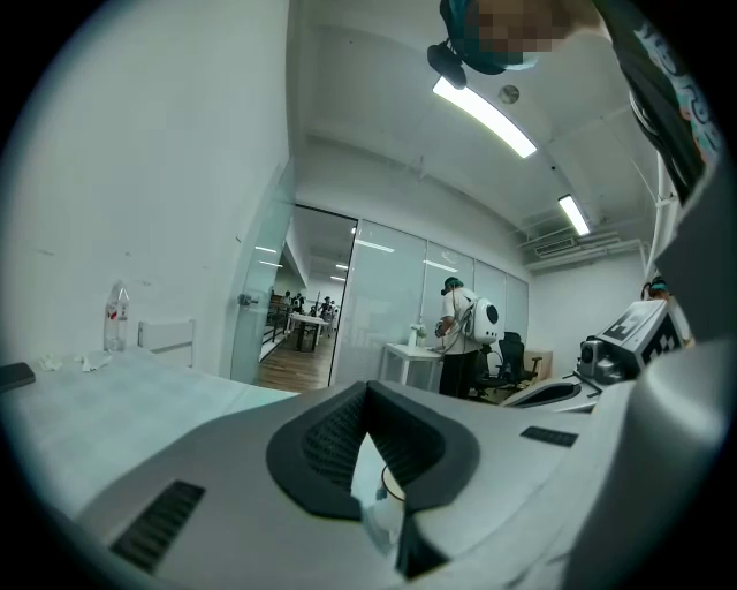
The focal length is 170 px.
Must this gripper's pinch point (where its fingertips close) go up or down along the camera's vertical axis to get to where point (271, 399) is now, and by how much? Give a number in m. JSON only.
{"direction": "down", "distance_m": 0.235}

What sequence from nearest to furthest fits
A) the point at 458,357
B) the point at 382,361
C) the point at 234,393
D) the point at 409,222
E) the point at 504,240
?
the point at 234,393 < the point at 458,357 < the point at 382,361 < the point at 409,222 < the point at 504,240

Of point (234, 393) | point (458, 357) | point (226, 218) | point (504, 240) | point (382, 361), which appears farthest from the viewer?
point (504, 240)

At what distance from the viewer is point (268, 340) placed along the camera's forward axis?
3.222 meters

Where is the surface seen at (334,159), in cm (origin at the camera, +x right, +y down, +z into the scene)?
(-46.3, -192.4, 212.5)

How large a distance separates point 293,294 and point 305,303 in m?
0.322

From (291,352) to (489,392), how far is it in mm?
3426

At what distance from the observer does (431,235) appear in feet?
8.131

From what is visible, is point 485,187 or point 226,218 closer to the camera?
point 226,218

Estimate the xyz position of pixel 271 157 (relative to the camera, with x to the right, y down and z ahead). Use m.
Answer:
(-0.735, -1.048, 1.039)

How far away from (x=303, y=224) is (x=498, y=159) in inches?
120.79

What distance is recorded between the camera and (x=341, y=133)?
1.828 meters

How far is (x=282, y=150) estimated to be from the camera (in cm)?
118.5

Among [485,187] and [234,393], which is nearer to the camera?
[234,393]

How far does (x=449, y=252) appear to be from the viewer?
256.6 cm

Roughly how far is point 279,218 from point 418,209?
197.9 cm

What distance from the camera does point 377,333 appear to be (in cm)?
210.4

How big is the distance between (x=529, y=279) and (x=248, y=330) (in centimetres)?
531.6

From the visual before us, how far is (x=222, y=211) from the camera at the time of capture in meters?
0.730

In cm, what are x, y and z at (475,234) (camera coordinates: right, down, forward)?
(196.6, -106.9, 278.3)

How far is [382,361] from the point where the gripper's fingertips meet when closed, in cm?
213.9

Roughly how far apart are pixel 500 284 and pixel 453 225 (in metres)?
1.536

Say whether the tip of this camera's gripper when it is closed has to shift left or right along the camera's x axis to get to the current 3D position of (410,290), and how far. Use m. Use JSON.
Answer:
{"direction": "right", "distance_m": 0.581}

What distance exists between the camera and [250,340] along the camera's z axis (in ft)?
4.230

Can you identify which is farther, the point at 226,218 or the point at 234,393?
the point at 226,218

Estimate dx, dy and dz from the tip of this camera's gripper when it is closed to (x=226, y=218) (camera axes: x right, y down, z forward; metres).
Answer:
(-0.798, -0.475, 0.669)

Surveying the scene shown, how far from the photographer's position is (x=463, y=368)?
1.620 metres
